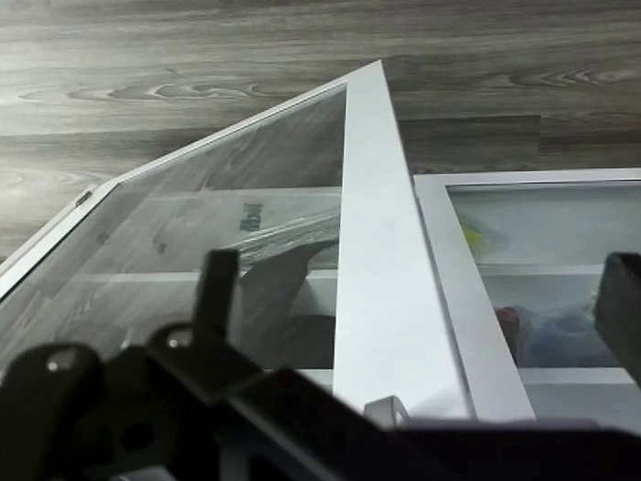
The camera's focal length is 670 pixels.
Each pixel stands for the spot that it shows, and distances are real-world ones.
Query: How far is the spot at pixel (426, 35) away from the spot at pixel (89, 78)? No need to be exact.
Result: 2 feet.
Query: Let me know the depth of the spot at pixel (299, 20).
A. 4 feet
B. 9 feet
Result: A
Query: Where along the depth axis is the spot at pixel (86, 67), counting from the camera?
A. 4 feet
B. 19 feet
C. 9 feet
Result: A
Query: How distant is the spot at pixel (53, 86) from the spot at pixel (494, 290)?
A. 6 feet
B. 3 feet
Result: B
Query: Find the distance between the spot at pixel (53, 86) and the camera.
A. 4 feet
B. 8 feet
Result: A
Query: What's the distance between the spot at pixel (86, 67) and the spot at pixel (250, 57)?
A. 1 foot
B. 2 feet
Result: A
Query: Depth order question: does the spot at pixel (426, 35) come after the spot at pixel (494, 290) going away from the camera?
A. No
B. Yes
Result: B
